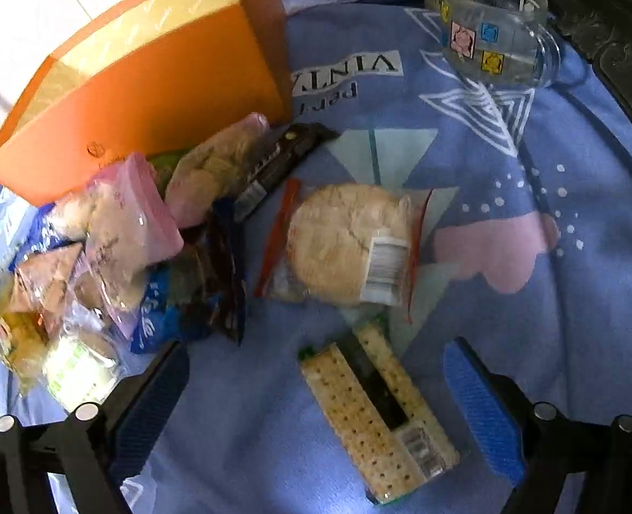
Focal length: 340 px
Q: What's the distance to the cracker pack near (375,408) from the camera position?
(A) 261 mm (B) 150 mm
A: B
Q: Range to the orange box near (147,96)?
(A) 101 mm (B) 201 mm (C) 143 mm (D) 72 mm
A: B
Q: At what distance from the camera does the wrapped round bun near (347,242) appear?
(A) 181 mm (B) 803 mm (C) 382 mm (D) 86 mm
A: A
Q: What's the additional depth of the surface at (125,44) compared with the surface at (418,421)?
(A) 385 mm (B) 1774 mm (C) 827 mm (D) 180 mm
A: D
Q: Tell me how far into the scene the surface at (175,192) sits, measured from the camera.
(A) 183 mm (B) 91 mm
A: A
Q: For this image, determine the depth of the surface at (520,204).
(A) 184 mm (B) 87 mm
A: A
